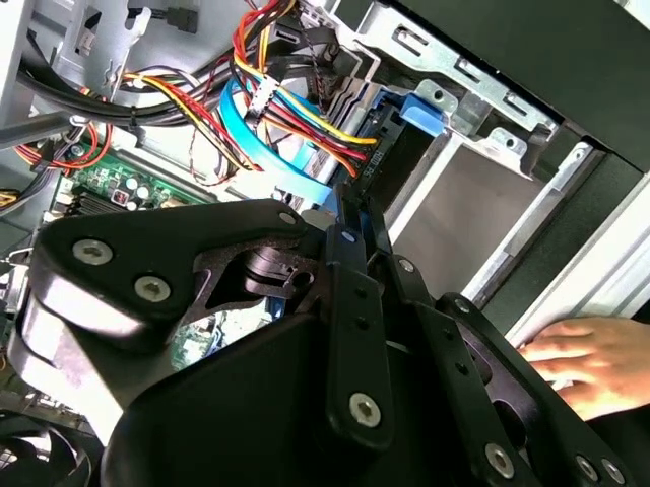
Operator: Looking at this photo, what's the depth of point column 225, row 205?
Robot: around 4.1 in
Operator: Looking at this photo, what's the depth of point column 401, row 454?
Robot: around 2.7 in
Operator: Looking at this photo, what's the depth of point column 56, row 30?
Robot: around 10.2 in
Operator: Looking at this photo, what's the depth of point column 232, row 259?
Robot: around 4.2 in
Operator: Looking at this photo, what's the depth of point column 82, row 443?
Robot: around 12.8 in
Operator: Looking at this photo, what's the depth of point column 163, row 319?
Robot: around 2.6 in
